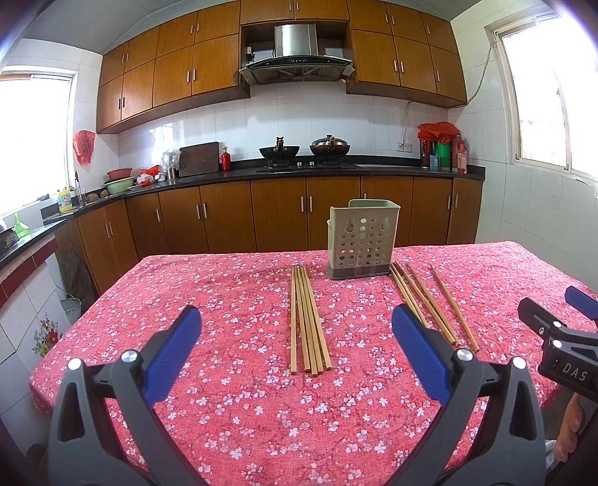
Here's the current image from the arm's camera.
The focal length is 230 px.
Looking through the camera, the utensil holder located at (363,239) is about 0.409 metres away.
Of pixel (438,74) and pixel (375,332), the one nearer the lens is pixel (375,332).
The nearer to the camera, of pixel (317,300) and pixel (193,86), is pixel (317,300).
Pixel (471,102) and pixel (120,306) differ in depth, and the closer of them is pixel (120,306).
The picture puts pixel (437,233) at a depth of 1.621 metres.
